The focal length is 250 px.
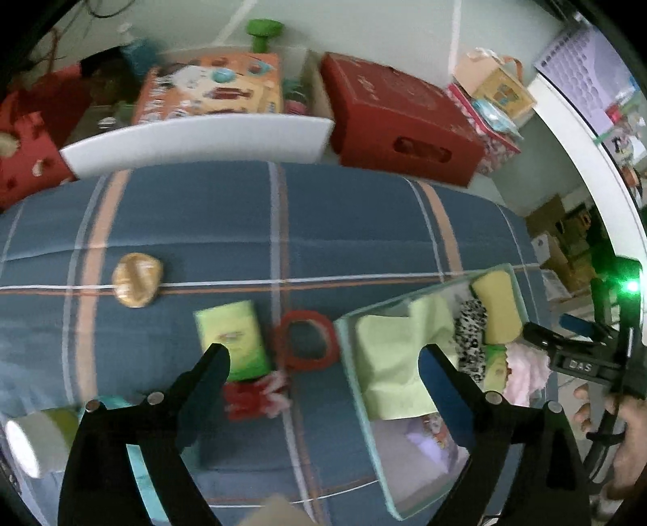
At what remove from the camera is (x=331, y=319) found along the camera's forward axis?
234 mm

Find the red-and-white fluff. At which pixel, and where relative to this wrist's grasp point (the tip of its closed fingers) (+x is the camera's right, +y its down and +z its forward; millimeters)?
(254, 394), offset (-52, 54, 40)

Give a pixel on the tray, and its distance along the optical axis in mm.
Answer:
(351,364), 195 mm

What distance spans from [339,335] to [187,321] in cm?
13.5

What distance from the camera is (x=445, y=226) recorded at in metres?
0.323

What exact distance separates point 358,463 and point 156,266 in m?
0.266

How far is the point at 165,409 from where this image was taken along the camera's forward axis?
60mm

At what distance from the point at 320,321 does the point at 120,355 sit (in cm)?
19.5

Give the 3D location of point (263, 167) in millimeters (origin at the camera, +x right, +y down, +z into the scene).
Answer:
(-71, -134, 274)

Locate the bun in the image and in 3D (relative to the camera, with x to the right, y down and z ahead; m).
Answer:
(136, 280), at (-0.166, 0.002, 0.178)

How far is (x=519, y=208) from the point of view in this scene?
116.1 cm

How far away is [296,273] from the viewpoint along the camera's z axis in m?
0.240

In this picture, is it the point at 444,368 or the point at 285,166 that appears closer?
the point at 444,368

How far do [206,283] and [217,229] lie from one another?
5.7 cm

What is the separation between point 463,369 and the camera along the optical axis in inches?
8.47

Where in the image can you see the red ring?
[305, 340]

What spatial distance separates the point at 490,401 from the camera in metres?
0.064

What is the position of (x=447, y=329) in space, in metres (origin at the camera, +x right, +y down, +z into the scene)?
(0.109, 0.045, 0.194)

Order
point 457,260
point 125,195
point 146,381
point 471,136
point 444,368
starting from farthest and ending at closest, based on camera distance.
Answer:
point 471,136 → point 457,260 → point 125,195 → point 146,381 → point 444,368

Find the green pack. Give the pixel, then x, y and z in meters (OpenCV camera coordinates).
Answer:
(232, 337), at (-0.071, 0.047, 0.185)

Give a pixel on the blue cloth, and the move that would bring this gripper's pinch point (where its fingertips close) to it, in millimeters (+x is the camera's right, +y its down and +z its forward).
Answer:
(323, 226), offset (2, -90, 136)

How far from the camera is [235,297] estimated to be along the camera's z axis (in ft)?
0.708

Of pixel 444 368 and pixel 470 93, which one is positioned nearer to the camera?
pixel 444 368
